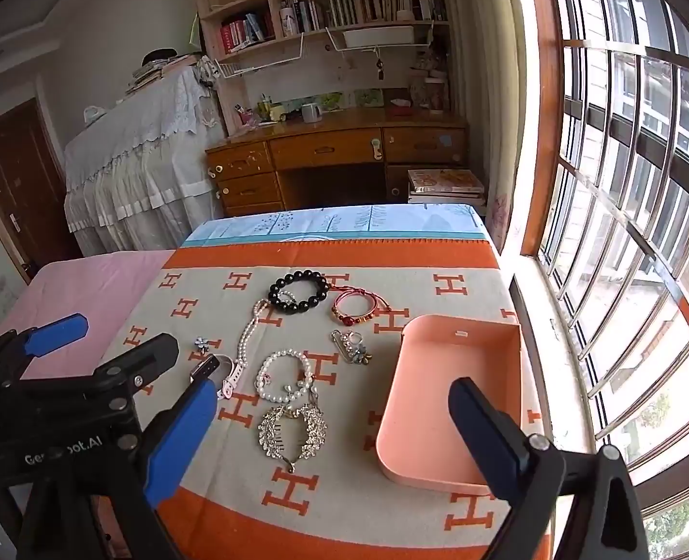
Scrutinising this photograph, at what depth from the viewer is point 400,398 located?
0.942 ft

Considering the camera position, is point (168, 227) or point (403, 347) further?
point (168, 227)

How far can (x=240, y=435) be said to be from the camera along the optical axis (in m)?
0.279

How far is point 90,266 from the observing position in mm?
959

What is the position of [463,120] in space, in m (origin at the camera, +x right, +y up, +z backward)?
(0.489, 0.655, -1.015)

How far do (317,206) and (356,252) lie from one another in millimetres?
1185

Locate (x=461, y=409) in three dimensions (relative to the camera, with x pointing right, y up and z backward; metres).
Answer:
(0.044, -0.048, -0.097)

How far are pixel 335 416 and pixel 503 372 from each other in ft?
0.635

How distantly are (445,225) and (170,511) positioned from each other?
2.023 feet

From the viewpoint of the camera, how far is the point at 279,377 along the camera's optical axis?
33.4 centimetres

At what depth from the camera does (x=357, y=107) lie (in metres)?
1.476

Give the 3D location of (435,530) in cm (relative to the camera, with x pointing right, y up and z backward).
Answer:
(8.4, -21.8, -18.1)

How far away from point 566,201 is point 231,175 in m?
1.415

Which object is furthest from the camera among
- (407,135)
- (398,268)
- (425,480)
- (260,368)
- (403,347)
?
(407,135)

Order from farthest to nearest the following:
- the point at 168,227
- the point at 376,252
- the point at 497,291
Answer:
the point at 168,227
the point at 376,252
the point at 497,291

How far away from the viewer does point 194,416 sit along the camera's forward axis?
0.085 m

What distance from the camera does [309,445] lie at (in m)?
0.264

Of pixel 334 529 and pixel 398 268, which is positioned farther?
pixel 398 268

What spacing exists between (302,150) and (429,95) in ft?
2.065

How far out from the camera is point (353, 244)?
0.523 meters

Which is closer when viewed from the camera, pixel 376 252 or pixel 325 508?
pixel 325 508

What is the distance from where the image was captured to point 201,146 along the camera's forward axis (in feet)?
4.294
